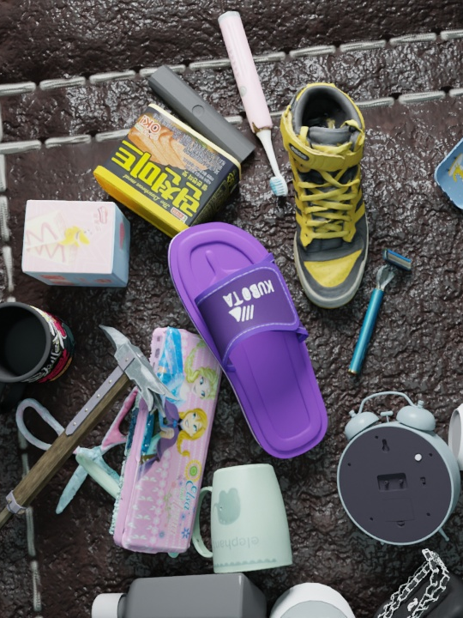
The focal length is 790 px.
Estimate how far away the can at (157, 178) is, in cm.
87.0
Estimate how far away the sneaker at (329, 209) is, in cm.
83.7
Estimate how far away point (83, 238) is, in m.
0.812
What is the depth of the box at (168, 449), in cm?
84.4
